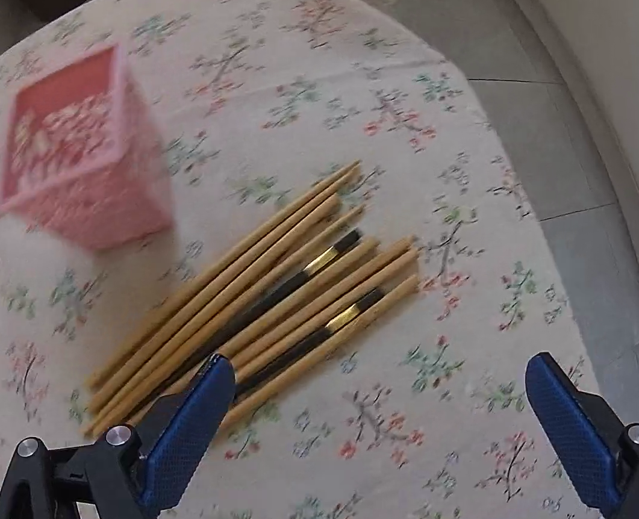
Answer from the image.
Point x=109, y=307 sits 22.1 centimeters from the camera.
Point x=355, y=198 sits 25.3 centimeters from the camera.
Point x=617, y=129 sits 50.9 centimeters from the camera.
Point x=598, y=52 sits 48.5 centimeters from the camera.
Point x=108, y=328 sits 21.8 centimeters from the camera.
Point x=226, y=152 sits 25.2 centimeters from the camera.
